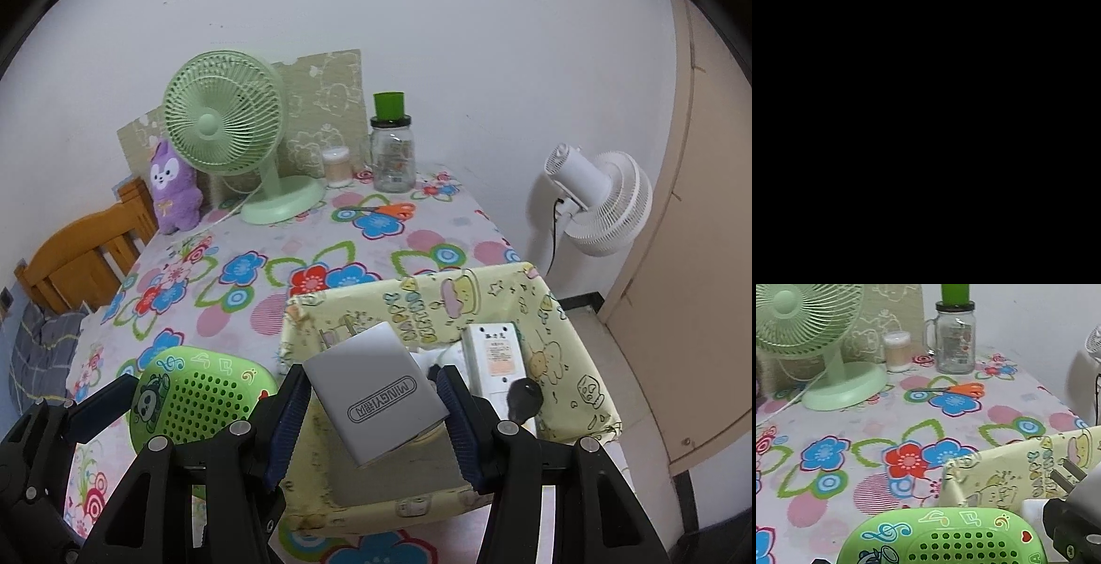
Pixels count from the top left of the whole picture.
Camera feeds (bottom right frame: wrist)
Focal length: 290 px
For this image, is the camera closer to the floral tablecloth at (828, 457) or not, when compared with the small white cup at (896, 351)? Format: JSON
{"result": true}
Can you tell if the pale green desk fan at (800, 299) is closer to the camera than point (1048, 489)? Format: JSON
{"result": false}
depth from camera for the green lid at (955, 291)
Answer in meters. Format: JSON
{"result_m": 0.479}
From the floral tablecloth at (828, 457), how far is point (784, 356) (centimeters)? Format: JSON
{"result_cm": 18.5}
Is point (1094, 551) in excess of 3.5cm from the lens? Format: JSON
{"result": true}
